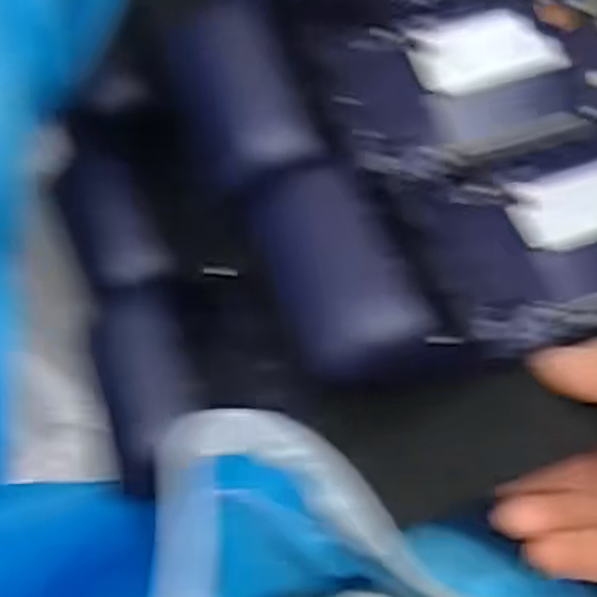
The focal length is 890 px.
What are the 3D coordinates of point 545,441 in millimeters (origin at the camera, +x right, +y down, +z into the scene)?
(90, 52, 321)

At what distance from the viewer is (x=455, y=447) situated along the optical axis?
0.320 meters

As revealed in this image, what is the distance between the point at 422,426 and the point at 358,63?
16.1 cm

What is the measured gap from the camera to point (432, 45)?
39.2 centimetres

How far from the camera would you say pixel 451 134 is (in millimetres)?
374

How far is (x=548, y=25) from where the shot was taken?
0.396 meters

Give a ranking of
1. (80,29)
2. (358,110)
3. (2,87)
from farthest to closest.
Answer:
(358,110)
(80,29)
(2,87)

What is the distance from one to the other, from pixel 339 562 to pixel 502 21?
242 mm

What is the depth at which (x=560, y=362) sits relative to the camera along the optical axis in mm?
313

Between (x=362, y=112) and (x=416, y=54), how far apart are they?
43 millimetres

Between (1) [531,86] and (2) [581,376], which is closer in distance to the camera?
(2) [581,376]

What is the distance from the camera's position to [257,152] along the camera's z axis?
1.037ft

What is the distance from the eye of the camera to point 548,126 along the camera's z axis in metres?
0.376

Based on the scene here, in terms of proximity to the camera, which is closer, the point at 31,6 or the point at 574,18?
the point at 31,6

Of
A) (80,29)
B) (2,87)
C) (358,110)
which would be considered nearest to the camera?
(2,87)

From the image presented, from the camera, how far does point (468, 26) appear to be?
39.5 centimetres

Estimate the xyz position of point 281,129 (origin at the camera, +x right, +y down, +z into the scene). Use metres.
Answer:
(-0.006, -0.061, 0.323)

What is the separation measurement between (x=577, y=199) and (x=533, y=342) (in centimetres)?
7.0

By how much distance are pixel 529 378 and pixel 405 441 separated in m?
0.051

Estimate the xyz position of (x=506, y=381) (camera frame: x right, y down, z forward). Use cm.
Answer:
(7.6, 3.0, 32.2)

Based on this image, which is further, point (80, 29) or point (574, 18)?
point (574, 18)

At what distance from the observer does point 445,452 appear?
0.320 meters
